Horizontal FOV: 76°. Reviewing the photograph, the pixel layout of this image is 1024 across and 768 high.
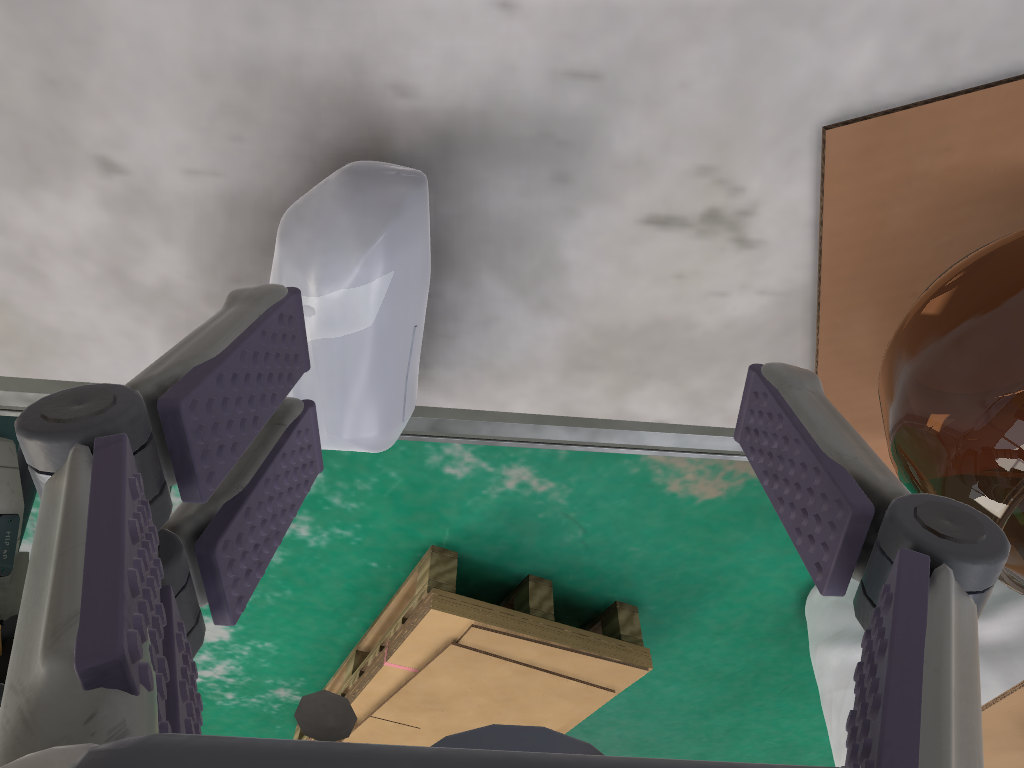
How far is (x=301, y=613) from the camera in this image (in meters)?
1.78

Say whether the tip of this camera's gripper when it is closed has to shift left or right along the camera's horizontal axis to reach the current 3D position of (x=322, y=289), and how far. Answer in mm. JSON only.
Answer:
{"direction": "left", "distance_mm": 60}

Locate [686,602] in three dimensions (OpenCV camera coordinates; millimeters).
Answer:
(465, 582, 1749)

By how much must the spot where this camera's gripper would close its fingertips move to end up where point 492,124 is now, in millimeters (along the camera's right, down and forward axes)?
(-9, -95, 90)

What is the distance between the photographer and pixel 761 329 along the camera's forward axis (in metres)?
0.28

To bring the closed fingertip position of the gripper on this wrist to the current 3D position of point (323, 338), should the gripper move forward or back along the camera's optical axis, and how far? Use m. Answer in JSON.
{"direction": "forward", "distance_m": 0.077}

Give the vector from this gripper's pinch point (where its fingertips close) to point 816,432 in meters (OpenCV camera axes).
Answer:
(0.049, 0.002, -0.021)

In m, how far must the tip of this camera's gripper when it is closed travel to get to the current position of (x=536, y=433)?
0.19

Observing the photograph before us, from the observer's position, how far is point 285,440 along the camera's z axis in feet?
0.43

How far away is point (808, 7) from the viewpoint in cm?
20.0

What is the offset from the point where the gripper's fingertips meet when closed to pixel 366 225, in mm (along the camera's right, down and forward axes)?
(-45, -53, 60)

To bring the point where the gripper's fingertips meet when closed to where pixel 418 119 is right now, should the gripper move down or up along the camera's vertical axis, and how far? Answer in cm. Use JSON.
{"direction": "up", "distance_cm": 9.6}

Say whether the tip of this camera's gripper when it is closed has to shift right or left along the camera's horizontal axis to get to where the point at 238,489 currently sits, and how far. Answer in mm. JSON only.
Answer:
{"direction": "left", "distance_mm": 51}

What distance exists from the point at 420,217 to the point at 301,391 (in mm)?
74

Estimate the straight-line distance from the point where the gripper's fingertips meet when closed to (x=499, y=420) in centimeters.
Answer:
18.2

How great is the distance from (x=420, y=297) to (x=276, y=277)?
0.05 m

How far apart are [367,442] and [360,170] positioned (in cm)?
9.9

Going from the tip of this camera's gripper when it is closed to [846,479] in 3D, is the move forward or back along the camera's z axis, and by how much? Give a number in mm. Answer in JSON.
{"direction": "back", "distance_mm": 32}

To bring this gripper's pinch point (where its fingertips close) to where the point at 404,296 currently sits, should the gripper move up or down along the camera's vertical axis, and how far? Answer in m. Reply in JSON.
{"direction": "up", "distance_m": 0.035}

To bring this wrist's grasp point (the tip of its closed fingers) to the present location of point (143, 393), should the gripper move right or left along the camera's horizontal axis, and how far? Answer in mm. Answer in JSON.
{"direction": "left", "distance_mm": 56}
